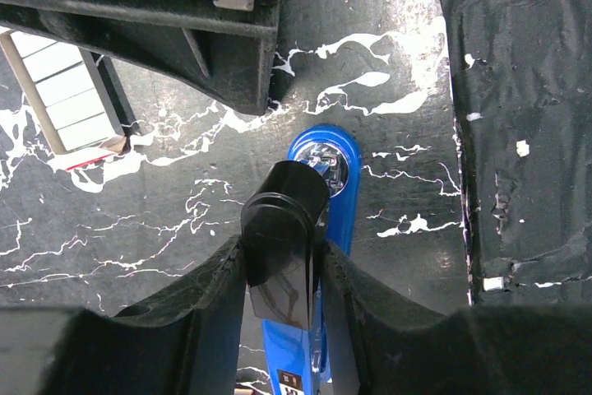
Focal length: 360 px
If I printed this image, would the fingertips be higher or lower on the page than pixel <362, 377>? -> higher
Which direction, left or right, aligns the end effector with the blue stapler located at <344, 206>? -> right
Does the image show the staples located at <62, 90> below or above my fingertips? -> above
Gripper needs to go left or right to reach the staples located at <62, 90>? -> left
